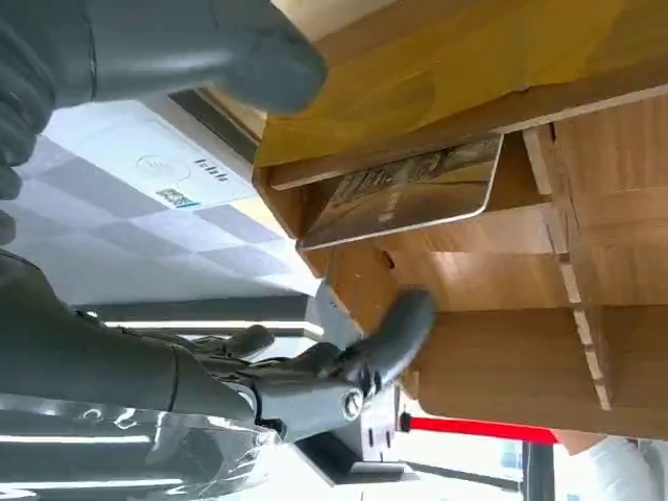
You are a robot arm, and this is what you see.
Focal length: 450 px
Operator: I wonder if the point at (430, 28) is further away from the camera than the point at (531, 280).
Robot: no
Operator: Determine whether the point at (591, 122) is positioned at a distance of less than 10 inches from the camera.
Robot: yes
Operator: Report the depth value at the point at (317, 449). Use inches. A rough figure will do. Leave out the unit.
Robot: 47
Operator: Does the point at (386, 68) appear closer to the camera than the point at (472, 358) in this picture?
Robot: yes
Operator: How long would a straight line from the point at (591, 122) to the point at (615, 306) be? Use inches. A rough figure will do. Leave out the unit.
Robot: 5
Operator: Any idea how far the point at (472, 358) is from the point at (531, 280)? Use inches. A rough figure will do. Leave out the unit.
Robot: 2
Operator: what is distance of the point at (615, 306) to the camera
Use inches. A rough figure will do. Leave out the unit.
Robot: 9
